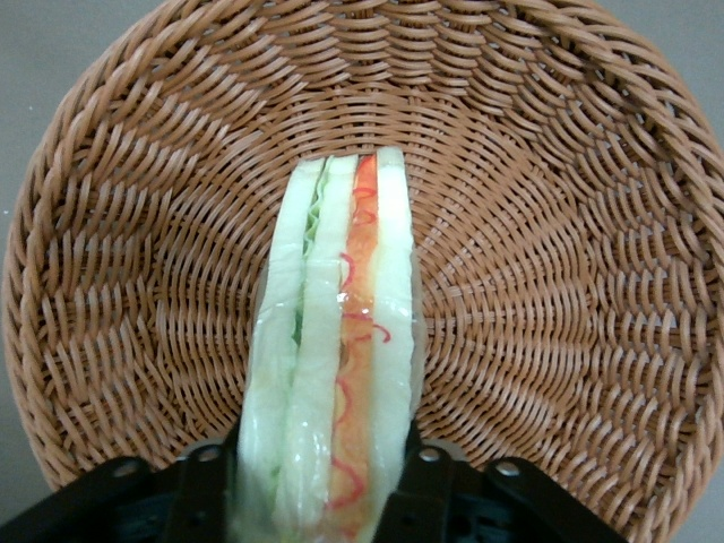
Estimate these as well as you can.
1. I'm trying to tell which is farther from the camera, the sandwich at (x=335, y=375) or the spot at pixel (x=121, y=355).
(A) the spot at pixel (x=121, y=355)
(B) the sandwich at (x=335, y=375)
A
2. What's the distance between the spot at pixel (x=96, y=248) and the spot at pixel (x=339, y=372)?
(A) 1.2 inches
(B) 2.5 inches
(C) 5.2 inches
C
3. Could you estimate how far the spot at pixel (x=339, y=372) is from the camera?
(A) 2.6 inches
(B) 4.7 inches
B
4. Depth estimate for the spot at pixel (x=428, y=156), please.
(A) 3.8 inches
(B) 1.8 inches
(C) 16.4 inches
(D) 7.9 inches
D
